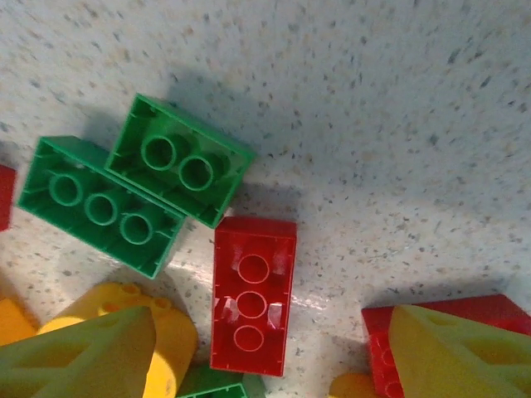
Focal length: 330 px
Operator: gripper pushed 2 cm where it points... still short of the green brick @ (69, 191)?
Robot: Yep.
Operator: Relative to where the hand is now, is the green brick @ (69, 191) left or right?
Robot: Should be left.
